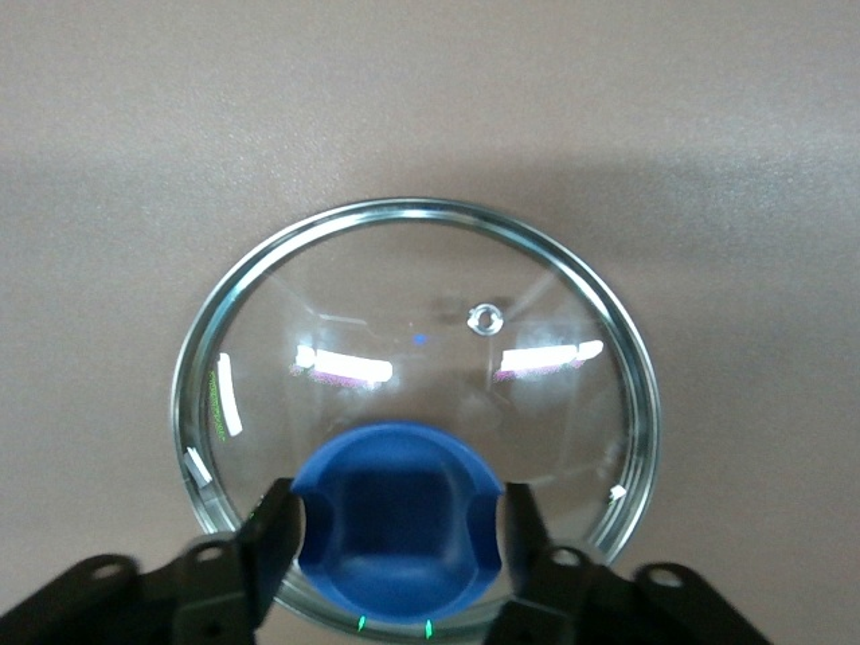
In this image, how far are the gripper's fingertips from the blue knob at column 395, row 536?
23 mm
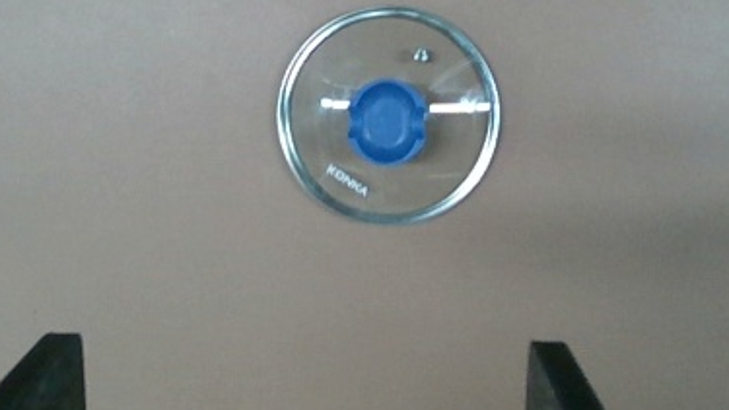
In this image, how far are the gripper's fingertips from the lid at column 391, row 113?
379 mm
